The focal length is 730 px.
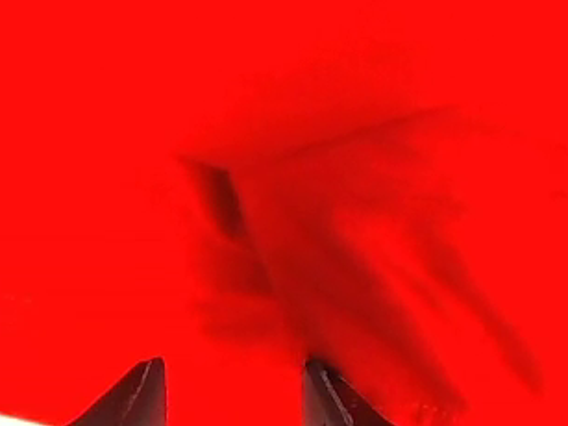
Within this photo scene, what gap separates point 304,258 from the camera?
13.5 cm

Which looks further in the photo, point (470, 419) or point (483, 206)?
point (470, 419)

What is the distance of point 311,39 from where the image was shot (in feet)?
0.338

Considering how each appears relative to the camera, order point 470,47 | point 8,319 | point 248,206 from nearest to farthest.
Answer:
point 470,47
point 248,206
point 8,319

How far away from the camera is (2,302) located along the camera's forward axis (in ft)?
0.487

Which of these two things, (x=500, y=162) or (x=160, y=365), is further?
(x=160, y=365)

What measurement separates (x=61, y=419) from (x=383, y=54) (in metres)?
0.117

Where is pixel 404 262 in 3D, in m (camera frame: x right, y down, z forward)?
(0.021, 0.009, 0.132)

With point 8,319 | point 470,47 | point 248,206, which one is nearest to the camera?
point 470,47

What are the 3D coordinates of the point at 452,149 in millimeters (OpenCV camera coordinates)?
(25, -9, 114)

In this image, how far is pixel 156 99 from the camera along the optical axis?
110 millimetres

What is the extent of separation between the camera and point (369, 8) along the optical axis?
10.0cm

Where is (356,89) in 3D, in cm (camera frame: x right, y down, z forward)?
(1.0, -1.8, 10.9)

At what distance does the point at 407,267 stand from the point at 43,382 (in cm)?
8.8

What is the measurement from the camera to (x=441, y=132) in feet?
0.371

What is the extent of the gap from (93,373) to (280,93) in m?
0.087

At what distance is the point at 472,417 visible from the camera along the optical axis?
0.529ft

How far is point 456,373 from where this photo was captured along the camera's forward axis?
0.151 m

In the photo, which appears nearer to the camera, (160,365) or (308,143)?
(308,143)

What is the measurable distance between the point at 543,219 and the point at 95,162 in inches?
2.95

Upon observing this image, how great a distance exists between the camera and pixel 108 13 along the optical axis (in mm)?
102

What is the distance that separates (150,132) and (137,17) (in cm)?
2.0
